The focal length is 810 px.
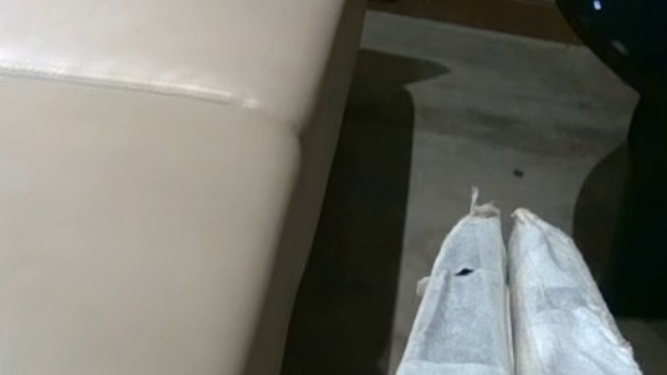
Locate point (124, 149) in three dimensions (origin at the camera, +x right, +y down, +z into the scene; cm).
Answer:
(-14.2, -2.4, 58.1)

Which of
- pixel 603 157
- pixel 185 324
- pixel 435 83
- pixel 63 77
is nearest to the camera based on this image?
pixel 185 324

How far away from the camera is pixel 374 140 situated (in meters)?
1.446

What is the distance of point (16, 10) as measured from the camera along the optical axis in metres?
0.745

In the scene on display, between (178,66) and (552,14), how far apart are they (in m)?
1.509

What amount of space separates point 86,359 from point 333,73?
19.18 inches

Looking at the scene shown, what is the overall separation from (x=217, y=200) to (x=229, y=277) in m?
0.076

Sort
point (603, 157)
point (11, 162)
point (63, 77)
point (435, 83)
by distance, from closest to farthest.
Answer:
point (11, 162)
point (63, 77)
point (603, 157)
point (435, 83)

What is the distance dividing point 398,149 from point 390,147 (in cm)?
1.5

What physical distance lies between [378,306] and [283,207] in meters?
0.553

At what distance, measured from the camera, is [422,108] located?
1.558 metres

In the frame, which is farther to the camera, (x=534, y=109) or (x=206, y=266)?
(x=534, y=109)

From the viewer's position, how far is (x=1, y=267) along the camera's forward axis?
1.517 feet

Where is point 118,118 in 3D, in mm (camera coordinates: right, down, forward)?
(-154, -48, 616)

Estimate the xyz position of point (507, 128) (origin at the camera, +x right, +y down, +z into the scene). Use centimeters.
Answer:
(33.5, -11.1, 153.0)

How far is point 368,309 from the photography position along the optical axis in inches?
42.84

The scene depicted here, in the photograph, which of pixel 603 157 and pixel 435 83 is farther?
pixel 435 83

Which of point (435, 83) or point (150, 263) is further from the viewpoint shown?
point (435, 83)

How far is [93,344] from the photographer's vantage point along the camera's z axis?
1.386 feet

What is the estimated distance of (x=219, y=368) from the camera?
0.428 meters

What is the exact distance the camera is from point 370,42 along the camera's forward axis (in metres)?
1.774

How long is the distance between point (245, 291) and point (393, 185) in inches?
34.24

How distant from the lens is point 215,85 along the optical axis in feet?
2.216
